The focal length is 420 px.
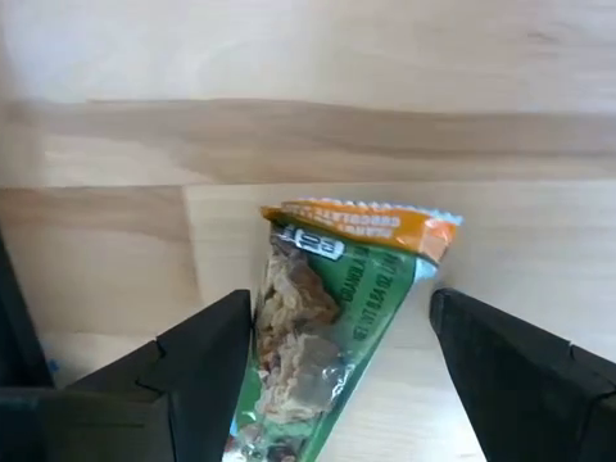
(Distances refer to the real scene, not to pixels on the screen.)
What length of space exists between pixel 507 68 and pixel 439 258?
0.041 meters

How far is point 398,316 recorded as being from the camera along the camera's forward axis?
110mm

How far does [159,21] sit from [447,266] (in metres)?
0.085

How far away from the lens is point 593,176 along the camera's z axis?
3.58 inches

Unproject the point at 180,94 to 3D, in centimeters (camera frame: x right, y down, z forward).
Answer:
(-2.8, -3.0, 9.1)

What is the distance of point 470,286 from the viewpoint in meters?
0.104

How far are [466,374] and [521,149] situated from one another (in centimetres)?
5.0

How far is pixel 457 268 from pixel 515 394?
0.035 meters

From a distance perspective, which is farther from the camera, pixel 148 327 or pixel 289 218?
pixel 148 327

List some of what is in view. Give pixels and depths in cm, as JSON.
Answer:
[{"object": "green-orange granola bar", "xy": [333, 336], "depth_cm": 9.6}]

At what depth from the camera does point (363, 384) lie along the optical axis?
11.9 cm

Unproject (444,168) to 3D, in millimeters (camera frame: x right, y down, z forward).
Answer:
(30, -14, 93)

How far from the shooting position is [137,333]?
4.61 inches

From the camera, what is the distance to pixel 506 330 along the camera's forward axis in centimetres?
7.9

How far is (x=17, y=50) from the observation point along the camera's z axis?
0.296ft

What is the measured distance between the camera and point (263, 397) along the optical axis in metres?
0.102

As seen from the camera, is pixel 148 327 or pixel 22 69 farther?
pixel 148 327

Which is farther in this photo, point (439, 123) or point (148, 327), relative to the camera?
point (148, 327)
